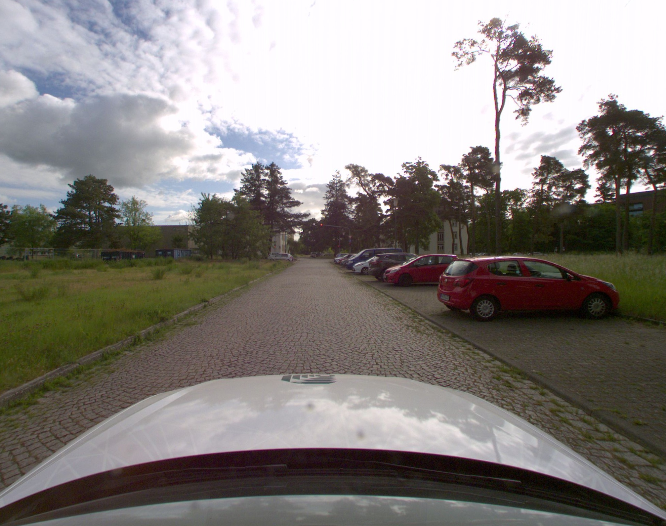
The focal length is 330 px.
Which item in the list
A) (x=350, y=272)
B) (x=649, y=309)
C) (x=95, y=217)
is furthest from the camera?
(x=95, y=217)

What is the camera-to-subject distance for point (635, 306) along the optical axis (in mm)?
8298

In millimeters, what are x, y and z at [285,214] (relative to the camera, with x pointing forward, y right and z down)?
(73032, -11121, -10952)

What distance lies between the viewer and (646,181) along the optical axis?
46.1m

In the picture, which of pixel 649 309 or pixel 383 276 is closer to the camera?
pixel 649 309

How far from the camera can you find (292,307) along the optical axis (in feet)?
30.2

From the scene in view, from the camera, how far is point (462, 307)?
7957mm

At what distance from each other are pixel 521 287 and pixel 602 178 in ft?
176

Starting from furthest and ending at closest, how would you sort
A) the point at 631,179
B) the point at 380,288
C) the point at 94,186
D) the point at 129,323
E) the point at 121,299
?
the point at 94,186
the point at 631,179
the point at 380,288
the point at 121,299
the point at 129,323

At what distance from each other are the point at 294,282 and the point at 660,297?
529 inches

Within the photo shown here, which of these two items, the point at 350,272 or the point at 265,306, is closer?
the point at 265,306

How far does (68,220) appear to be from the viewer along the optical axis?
2420 inches

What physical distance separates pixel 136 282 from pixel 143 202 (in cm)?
6781

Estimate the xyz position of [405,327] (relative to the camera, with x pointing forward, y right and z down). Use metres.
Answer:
(7.03, 1.48, 1.33)

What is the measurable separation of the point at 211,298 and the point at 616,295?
10.9 meters

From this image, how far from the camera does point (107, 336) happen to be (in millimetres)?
5438

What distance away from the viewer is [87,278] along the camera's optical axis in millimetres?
18968

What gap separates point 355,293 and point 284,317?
5.41 meters

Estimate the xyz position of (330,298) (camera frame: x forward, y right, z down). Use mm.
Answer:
(11243, -155, 1181)

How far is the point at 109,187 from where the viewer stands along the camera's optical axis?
70995mm

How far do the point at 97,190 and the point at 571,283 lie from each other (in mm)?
83572

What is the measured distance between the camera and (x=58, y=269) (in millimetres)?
23798
